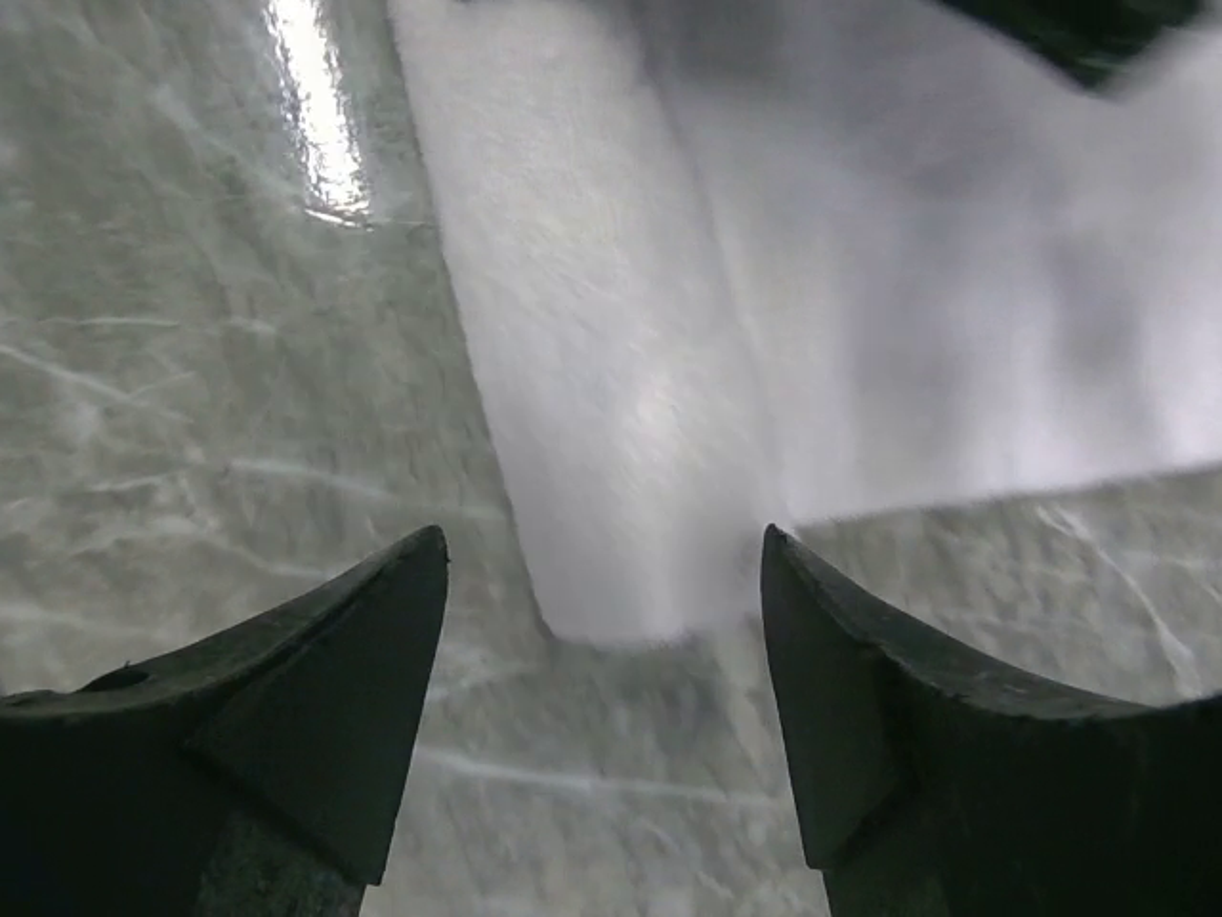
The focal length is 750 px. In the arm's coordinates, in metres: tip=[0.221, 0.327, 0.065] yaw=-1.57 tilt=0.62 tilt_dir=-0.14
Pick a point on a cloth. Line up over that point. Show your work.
Cloth: pixel (799, 262)
Going straight down, the gripper lands at: (588, 467)
Offset right in the image ≈ 0.055 m
Offset up in the image ≈ 0.054 m
Image right, in the arm's axes = (cos(yaw), sin(yaw)) = (cos(-1.57), sin(-1.57)) = (0.001, -1.000)
Image up, in the arm's axes = (-sin(yaw), cos(yaw)) = (1.000, 0.001)
Move = offset right × image right + offset up × image up = 0.055 × (0.001, -1.000) + 0.054 × (1.000, 0.001) = (0.054, -0.055) m
New position = tip + move = (0.221, 0.327) + (0.054, -0.055) = (0.275, 0.272) m
Length of the move = √(0.054² + (-0.055)²) = 0.077 m
Lined up already (within 0.02 m)? 0.077 ≥ 0.02, so no
